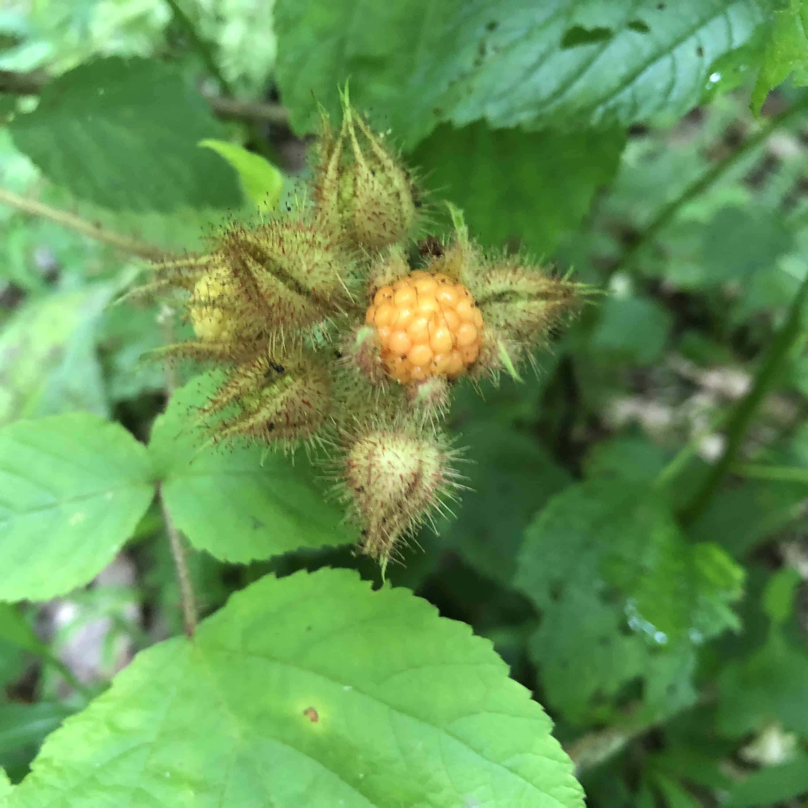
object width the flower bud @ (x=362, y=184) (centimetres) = 1.0
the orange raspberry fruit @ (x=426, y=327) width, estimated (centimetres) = 1.1
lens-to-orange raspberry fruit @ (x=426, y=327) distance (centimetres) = 10.0
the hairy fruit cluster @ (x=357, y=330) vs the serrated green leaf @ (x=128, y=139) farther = serrated green leaf
